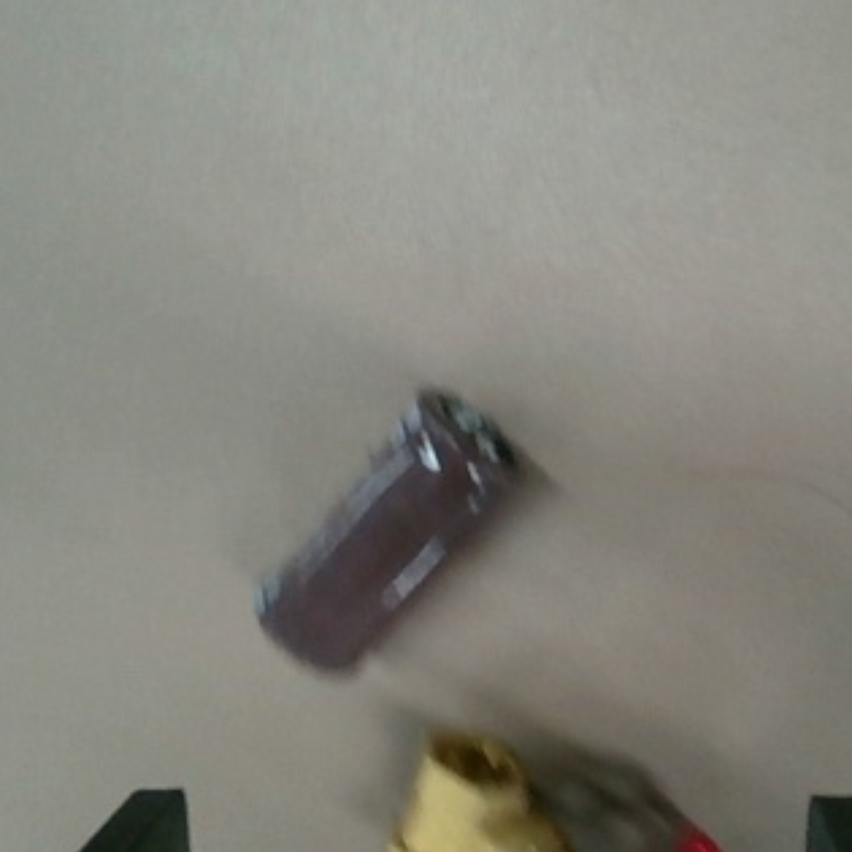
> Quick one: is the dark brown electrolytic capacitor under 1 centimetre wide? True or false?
False
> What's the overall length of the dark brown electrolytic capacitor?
Approx. 6.6 centimetres
